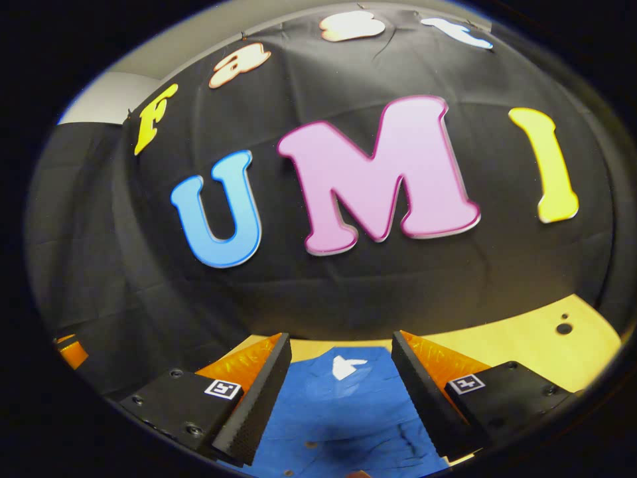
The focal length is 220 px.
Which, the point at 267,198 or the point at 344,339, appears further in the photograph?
the point at 344,339

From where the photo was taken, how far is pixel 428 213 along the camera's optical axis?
359 millimetres

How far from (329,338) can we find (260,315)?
23.9 centimetres

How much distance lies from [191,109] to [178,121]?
7.1 cm

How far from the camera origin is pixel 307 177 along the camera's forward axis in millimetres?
431

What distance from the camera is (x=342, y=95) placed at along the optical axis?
0.35 metres

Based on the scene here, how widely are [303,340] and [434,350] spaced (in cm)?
61.9

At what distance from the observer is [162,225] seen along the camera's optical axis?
0.63 m

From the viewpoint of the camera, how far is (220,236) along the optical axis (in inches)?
22.12

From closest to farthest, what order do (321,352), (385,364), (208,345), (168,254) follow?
(385,364) < (321,352) < (168,254) < (208,345)

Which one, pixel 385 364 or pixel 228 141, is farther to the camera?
pixel 228 141

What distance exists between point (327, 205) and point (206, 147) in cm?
42.7

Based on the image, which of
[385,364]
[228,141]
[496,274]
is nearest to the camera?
[496,274]

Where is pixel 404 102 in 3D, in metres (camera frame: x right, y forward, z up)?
(0.164, 0.309, 0.311)

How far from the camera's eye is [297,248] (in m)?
0.49

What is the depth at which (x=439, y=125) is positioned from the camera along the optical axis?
29.8 centimetres

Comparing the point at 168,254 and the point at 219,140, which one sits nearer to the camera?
the point at 219,140

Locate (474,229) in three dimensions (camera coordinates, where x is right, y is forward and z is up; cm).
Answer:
(30.3, 33.1, 2.4)

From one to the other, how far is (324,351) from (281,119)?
2.324 ft

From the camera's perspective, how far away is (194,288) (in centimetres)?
69.5

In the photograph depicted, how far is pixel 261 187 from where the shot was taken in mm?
479

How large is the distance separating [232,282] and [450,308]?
2.034 feet

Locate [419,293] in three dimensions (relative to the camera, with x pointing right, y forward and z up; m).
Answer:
(0.225, 0.422, -0.137)
